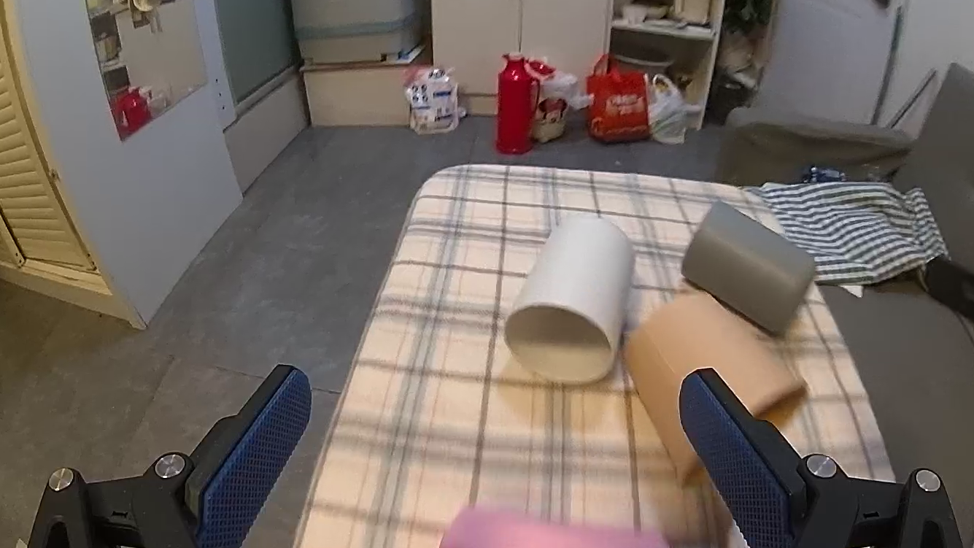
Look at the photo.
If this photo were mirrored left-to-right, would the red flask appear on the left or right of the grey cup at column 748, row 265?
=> right
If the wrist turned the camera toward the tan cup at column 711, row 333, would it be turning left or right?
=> right
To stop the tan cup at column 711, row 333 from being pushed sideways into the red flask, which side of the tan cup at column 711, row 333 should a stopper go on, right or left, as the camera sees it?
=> left
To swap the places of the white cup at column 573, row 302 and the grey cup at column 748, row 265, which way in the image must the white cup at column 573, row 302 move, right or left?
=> right
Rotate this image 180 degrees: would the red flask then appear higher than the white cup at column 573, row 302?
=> no
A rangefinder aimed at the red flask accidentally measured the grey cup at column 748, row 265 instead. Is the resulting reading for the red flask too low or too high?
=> too low
